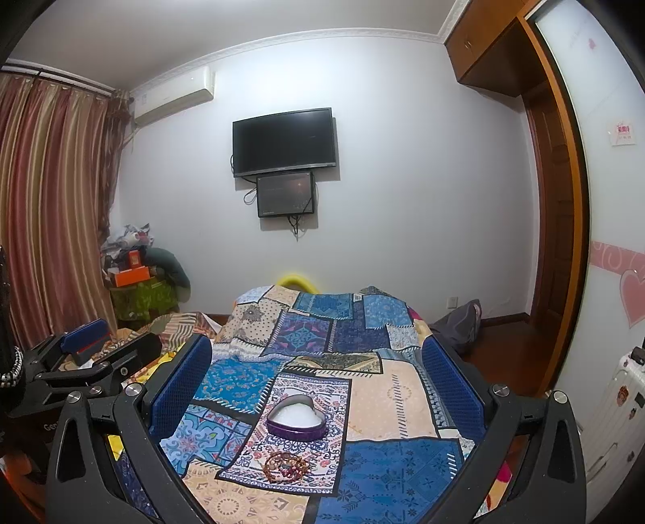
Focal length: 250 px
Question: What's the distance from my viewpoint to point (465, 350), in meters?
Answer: 1.381m

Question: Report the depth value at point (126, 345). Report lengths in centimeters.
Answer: 11.0cm

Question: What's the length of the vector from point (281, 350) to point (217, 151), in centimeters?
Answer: 161.0cm

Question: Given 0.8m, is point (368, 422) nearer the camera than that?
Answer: Yes

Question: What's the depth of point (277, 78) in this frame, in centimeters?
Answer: 150.8cm

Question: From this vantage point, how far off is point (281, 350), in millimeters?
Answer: 758mm

